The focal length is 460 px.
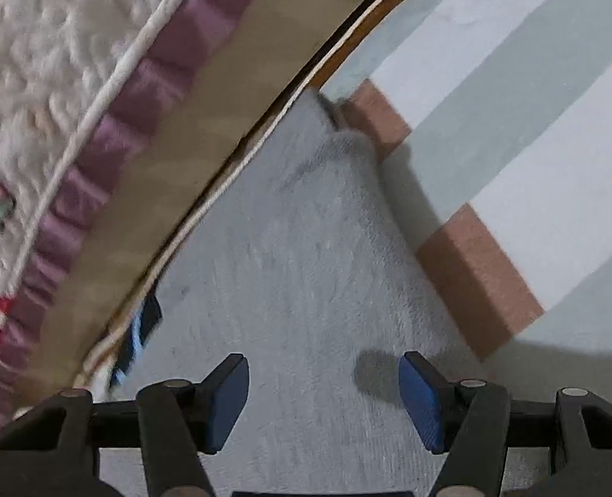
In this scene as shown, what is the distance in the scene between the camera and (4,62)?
0.776 feet

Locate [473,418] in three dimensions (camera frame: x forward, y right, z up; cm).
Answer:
(7.8, 3.1, -3.1)

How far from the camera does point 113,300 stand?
479 mm

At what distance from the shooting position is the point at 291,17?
0.919 feet

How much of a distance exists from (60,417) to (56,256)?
37.5cm

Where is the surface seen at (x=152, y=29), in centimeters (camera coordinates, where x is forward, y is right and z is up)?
(25.8, -9.7, 13.7)

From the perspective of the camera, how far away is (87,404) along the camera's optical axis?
83mm

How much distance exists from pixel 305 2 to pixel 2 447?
28.9cm

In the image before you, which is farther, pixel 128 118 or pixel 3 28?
pixel 128 118

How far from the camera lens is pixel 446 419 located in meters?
0.091

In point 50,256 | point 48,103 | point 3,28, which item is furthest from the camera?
point 50,256

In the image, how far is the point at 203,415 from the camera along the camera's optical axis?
95 mm

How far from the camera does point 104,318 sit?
0.499 meters

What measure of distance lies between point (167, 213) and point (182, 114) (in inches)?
4.54

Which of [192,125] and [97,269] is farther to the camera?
[97,269]

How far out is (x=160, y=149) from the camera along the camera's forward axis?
1.132 feet

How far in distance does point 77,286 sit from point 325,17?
35.4cm

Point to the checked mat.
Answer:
(609,77)
